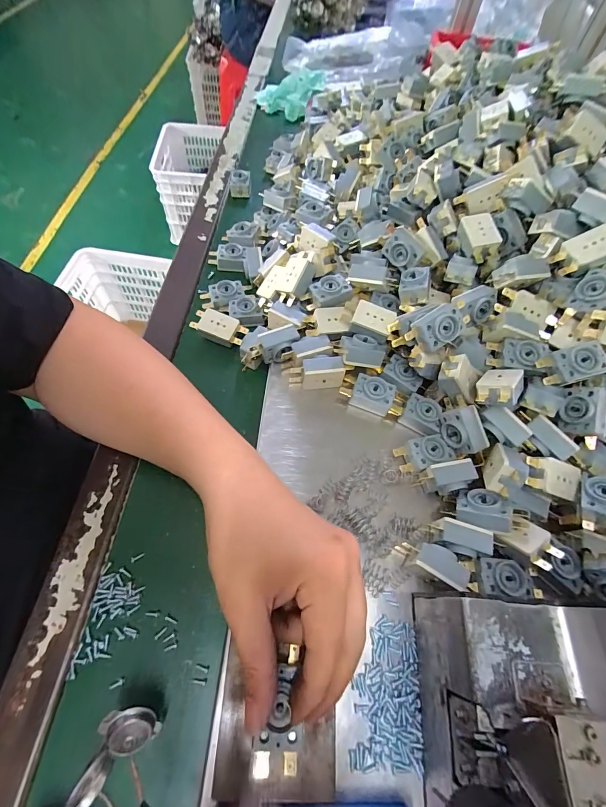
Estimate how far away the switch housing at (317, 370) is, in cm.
32.3
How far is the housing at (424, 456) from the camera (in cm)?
29.7
